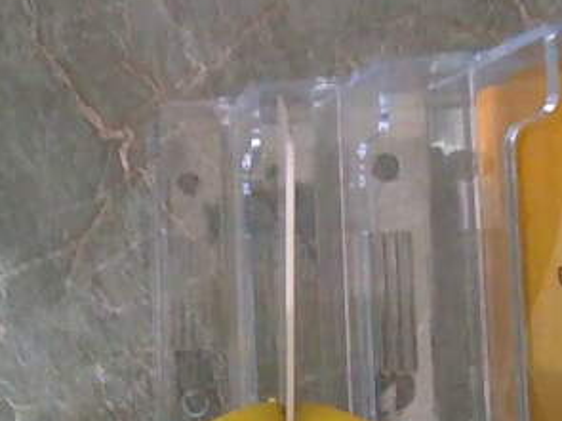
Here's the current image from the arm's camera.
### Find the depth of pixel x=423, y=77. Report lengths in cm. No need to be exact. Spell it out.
fourteen centimetres

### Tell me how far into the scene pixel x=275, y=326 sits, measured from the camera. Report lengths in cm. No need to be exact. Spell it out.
twenty-one centimetres

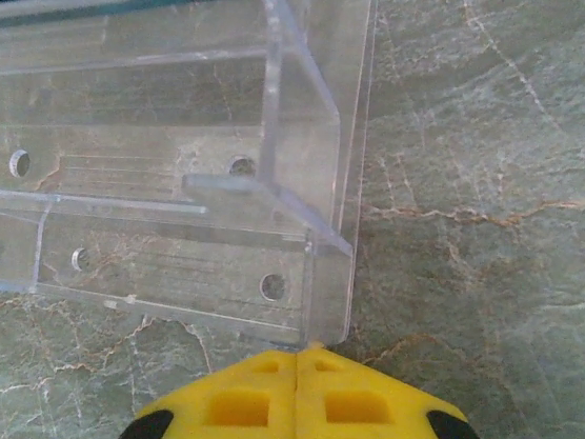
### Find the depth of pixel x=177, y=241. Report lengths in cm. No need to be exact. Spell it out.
eleven centimetres

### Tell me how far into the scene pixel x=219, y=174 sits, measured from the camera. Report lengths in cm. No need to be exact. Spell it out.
eleven centimetres

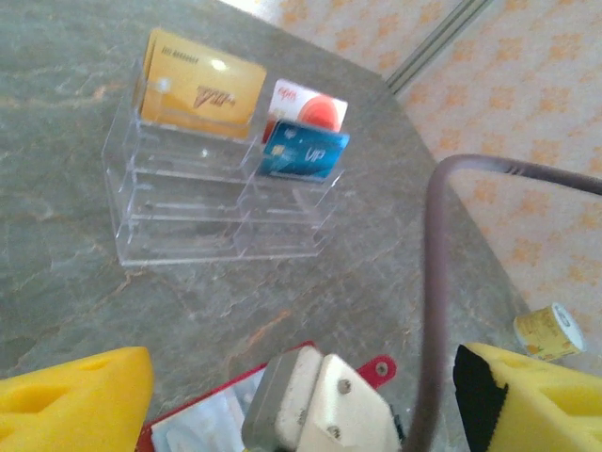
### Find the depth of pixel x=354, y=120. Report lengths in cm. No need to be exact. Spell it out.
sixty-four centimetres

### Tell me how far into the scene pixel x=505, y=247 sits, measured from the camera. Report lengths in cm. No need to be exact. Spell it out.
seventy-two centimetres

